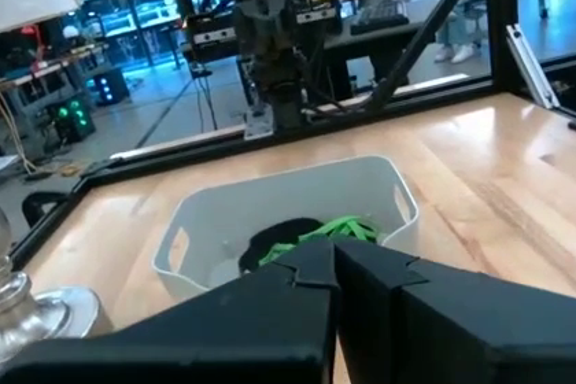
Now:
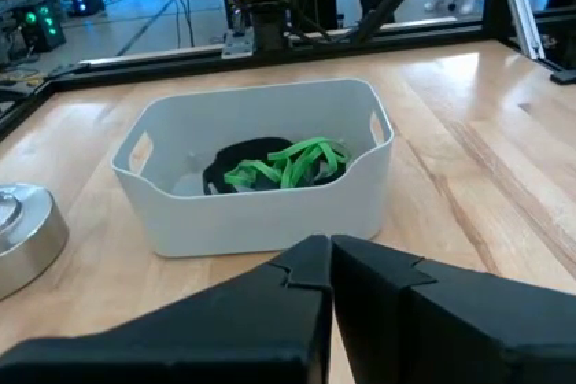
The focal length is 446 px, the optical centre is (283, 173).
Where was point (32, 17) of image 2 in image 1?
[64, 111]
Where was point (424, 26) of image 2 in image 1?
[435, 87]
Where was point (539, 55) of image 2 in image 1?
[553, 104]
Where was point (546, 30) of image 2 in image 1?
[557, 77]
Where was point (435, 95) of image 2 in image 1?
[455, 155]
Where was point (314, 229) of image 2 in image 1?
hidden
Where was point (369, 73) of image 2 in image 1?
[388, 139]
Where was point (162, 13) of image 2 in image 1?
[183, 93]
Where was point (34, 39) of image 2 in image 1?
[67, 131]
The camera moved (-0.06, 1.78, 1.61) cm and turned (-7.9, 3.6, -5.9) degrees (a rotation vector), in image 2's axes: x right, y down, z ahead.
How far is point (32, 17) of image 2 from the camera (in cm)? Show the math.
Same point in image 1: (64, 111)
Lens distortion: small
With the camera's turn undone = (64, 111) rotated by (7.9, -3.6, 5.9) degrees = (31, 18)
Parallax in x = 31 - 32 = -1 px, too small to triangulate
Estimated depth ≈ 364.4 cm
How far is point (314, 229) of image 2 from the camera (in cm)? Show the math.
Same point in image 1: hidden, so can't triangulate
Estimated depth ≈ 31.6 cm
